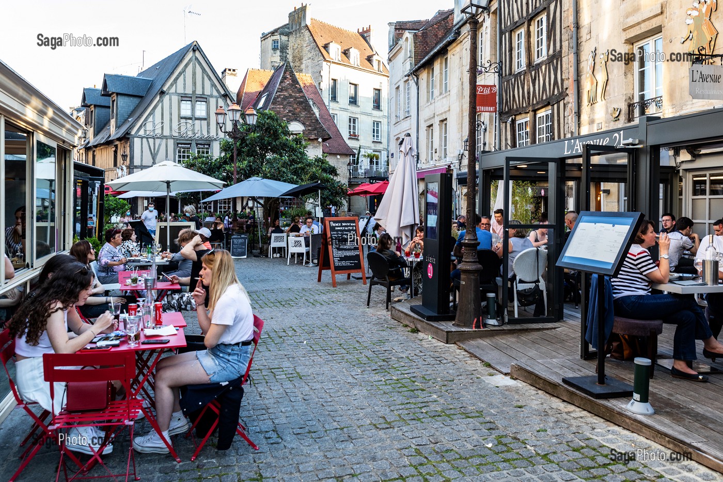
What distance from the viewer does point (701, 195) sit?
12.0m

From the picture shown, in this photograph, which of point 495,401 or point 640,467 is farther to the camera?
point 495,401

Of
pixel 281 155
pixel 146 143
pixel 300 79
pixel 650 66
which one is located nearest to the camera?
pixel 650 66

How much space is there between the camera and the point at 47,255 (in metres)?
6.86

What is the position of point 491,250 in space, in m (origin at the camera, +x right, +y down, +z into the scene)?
(1.73, 0.13, 8.05)

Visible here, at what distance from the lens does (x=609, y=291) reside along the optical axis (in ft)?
17.1

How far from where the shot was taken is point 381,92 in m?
48.1

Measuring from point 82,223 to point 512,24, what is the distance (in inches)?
520

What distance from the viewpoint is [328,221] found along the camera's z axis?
41.9 ft

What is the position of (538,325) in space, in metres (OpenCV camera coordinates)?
(2.22, 1.06, 7.55)

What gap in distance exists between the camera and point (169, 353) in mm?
6832

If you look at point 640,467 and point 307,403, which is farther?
point 307,403

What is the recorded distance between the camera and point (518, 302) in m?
8.12

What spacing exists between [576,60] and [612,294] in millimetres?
10810

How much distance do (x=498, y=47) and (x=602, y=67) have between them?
5.91m

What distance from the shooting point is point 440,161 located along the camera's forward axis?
24.3 metres

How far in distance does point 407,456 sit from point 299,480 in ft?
2.53

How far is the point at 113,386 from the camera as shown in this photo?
165 inches

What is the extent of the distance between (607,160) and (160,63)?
3403 centimetres

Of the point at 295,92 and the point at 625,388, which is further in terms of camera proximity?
the point at 295,92

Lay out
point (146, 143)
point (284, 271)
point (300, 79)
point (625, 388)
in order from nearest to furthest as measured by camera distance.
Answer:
point (625, 388) → point (284, 271) → point (146, 143) → point (300, 79)

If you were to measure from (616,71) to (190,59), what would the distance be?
78.8 ft

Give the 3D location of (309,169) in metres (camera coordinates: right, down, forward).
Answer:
(-2.18, -2.99, 25.33)
